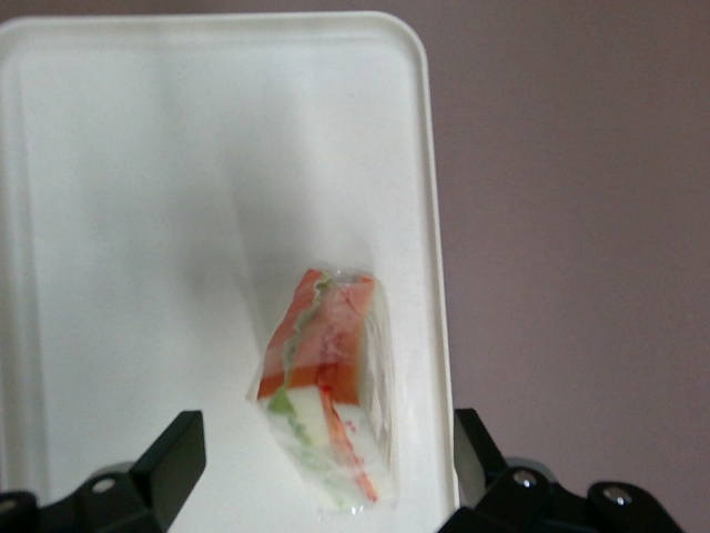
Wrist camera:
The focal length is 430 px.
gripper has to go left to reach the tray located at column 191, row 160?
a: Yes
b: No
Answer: a
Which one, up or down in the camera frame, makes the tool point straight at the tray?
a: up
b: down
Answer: a
